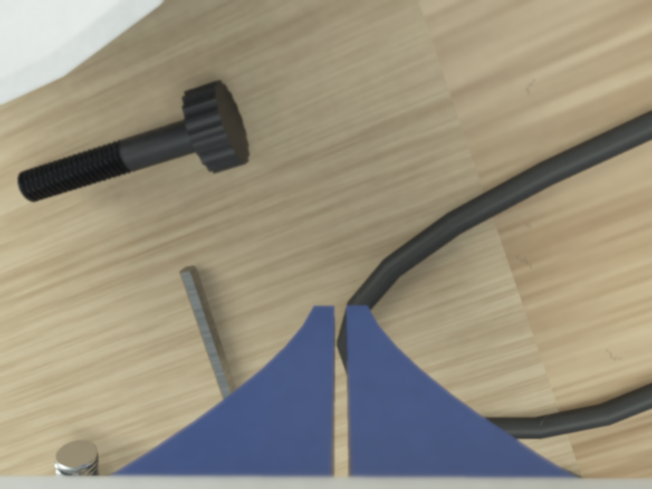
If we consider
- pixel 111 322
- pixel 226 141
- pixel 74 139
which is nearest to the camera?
pixel 226 141

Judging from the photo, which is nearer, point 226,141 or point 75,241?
point 226,141

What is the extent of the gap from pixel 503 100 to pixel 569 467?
116mm

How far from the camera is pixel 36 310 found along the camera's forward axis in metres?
0.17

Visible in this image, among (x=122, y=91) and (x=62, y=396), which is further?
(x=62, y=396)

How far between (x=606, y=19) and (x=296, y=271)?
9.3cm

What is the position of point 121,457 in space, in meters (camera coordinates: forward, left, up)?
(0.190, 0.064, -0.067)

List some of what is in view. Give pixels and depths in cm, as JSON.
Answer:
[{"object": "bolt", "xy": [201, 132], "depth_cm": 12.6}]

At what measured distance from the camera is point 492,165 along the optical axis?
146 millimetres

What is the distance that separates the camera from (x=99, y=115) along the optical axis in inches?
5.69

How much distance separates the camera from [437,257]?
157 millimetres

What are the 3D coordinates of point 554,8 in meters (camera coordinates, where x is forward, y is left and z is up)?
(0.131, -0.050, 0.051)

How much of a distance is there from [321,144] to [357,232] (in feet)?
0.08

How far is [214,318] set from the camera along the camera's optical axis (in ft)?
0.55

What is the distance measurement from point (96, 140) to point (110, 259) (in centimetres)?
3.2

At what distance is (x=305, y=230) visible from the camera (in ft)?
0.51

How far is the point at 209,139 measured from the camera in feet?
0.42

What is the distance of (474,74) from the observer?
0.451ft
